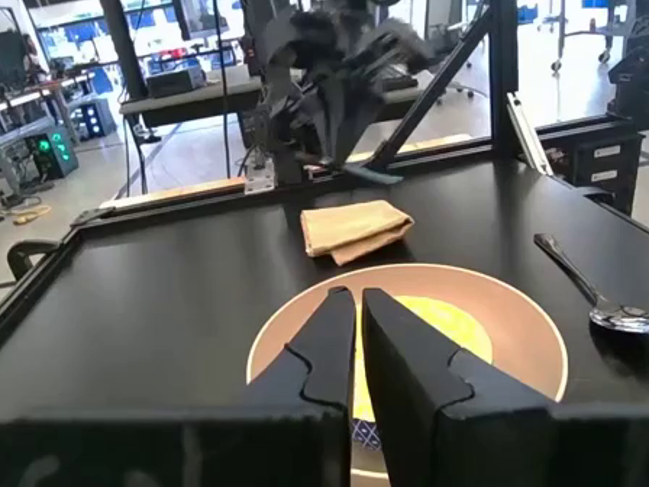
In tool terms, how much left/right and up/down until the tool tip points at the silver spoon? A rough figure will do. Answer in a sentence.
Along its own axes, the gripper should go toward the silver spoon by 9 inches right and 5 inches down.

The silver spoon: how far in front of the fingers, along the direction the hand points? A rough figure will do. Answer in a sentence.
Counting only the direction the gripper points, the silver spoon is ahead of the jaw tips by 9 inches.

